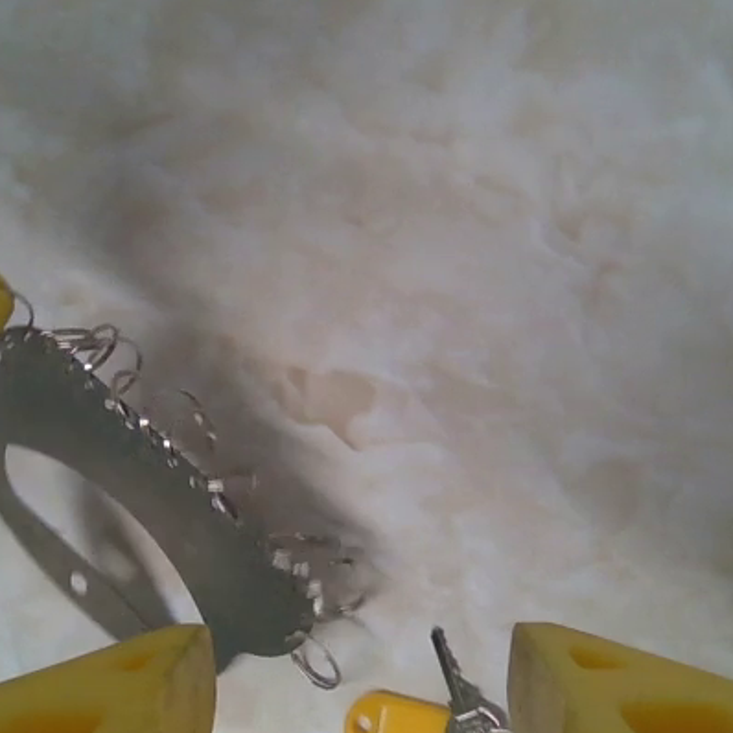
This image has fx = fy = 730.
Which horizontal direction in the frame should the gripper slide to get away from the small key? Left.
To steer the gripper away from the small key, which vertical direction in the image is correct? Up.
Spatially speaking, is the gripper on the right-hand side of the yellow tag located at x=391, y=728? No.
